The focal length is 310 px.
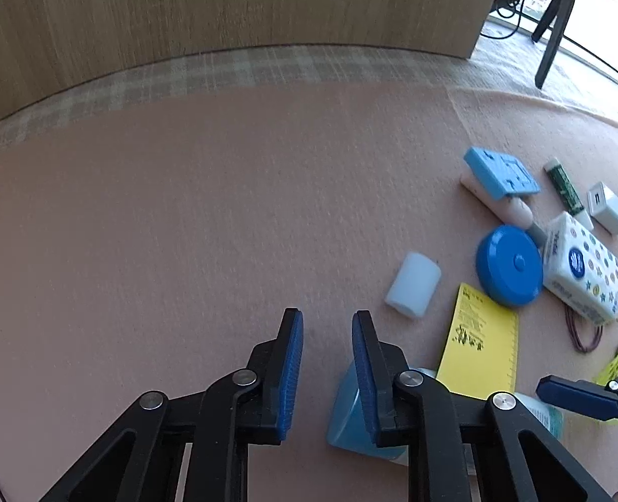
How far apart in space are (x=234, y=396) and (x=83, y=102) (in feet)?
0.809

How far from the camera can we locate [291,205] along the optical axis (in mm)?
173

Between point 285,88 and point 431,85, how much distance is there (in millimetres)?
131

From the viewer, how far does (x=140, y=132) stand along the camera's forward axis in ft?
0.583

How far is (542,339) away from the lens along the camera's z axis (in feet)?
0.532

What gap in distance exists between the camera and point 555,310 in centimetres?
17.1

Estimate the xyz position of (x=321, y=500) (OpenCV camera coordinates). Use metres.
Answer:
(0.004, 0.127, 0.120)

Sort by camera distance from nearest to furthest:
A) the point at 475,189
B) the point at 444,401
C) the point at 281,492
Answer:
the point at 444,401
the point at 281,492
the point at 475,189

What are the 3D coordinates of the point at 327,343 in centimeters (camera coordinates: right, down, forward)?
(0.9, 4.6, 15.1)

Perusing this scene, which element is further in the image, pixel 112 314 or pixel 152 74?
pixel 152 74

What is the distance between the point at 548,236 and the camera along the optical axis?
0.180 meters

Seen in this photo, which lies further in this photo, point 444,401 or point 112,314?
point 112,314

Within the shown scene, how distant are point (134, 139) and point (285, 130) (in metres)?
0.104

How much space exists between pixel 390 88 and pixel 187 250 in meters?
0.194

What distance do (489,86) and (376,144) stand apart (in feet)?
0.609

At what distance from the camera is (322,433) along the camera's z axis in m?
0.134

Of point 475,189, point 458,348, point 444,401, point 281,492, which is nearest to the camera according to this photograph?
point 444,401

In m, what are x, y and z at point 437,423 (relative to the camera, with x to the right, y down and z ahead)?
(0.030, 0.042, 0.062)

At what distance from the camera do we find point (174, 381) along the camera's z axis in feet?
0.442

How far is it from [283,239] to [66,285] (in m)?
0.134

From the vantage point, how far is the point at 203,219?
6.45 inches

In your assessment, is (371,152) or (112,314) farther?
(371,152)

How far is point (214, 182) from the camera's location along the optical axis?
172 mm
